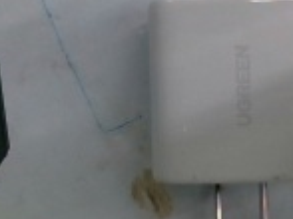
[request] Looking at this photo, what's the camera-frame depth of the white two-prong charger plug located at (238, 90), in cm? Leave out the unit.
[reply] 10.6
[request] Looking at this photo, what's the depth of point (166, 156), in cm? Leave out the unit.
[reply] 10.9
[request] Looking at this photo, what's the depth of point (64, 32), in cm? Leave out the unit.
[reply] 13.7
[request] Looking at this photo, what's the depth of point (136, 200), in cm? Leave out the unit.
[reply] 13.7
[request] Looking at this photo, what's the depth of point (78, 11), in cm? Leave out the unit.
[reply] 13.6
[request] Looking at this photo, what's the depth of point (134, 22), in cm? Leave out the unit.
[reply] 13.5
